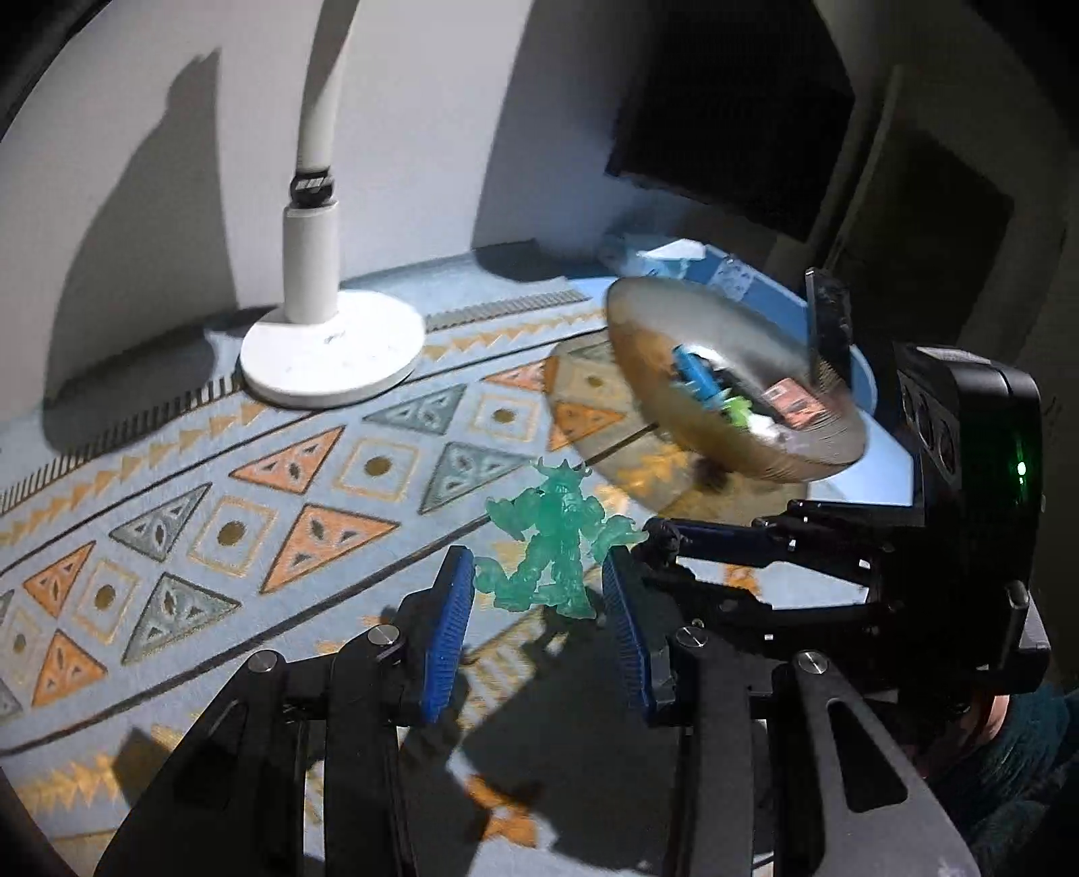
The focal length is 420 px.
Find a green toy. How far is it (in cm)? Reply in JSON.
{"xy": [556, 506], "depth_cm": 12.9}
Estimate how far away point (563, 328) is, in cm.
41.6
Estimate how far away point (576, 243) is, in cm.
55.4
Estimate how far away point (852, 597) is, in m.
0.241
